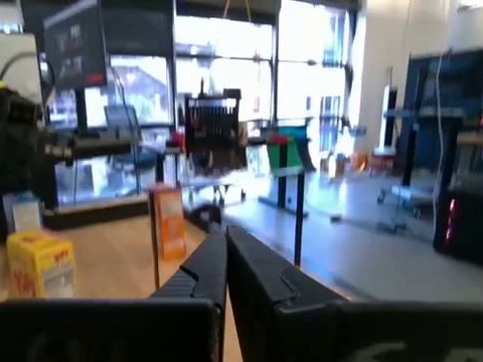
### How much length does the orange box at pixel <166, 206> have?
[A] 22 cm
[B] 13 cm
[B] 13 cm

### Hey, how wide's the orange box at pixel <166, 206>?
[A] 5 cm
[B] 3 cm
[A] 5 cm

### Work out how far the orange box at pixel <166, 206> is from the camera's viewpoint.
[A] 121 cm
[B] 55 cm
[B] 55 cm

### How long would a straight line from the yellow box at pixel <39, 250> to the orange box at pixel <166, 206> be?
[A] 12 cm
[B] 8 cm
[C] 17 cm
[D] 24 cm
[D] 24 cm

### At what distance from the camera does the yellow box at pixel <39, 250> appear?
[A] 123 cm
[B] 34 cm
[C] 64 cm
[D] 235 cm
[B] 34 cm

